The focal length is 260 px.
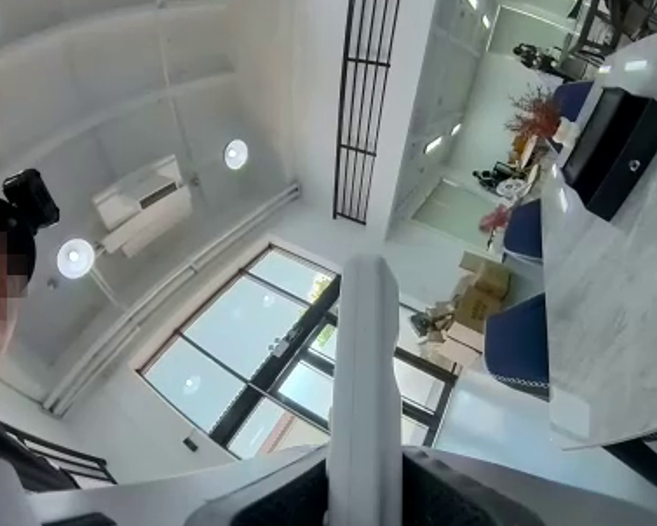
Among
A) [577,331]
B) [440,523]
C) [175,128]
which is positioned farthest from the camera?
[175,128]

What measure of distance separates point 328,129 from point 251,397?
14.492ft

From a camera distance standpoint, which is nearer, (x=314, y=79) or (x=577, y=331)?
(x=577, y=331)

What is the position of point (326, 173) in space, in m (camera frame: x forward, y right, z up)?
(5.108, -0.053, 1.721)

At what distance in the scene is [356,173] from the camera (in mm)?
4812

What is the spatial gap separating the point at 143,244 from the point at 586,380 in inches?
194.17

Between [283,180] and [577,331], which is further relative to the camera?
[283,180]

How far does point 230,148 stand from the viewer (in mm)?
4368

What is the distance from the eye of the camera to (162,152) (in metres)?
3.896

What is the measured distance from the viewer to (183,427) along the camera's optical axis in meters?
2.738

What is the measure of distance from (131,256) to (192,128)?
225.2 cm

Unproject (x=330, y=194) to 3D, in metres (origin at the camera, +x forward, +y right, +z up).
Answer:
(5.350, 0.021, 1.377)

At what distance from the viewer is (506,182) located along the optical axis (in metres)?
2.682

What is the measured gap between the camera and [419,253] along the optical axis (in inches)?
186.63

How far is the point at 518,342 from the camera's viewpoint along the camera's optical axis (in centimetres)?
49.0

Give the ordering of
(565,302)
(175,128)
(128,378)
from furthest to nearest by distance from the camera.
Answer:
(175,128), (128,378), (565,302)

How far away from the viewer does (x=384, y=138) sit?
13.510ft

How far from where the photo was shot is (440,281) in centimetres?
425.3

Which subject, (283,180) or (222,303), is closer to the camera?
(222,303)

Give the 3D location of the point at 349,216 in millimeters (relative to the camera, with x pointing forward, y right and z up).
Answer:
(5461, 415, 951)

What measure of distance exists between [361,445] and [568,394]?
425 mm

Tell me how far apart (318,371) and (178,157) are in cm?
406.8

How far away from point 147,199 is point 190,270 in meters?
1.376
